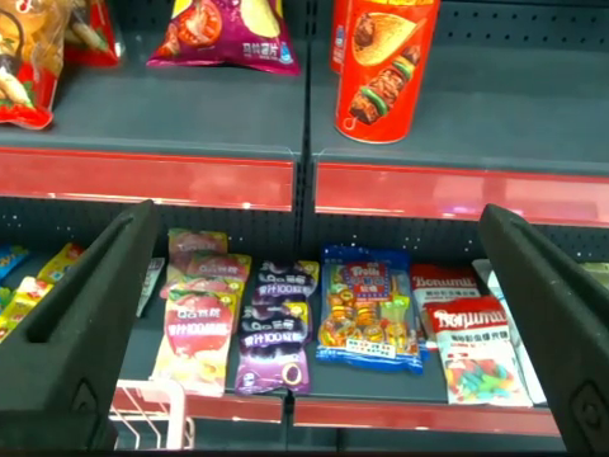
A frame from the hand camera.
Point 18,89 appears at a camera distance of 0.342 meters.
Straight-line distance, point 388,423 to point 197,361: 0.303 meters.
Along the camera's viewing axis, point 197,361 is 0.613 meters out.
